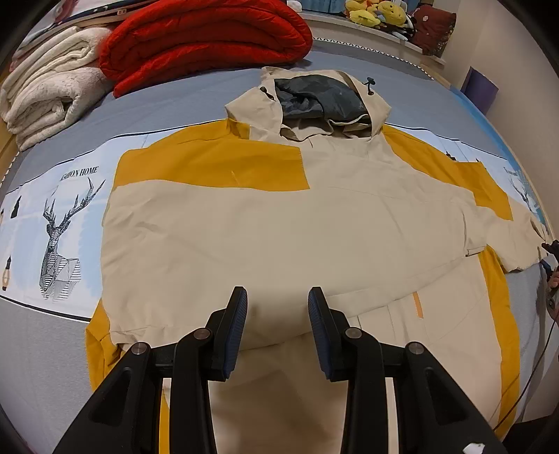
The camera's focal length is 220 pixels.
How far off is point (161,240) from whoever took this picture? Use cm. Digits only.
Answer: 18.9
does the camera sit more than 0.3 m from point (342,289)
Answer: no
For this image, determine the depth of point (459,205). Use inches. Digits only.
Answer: 10.4
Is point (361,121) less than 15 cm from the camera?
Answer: no
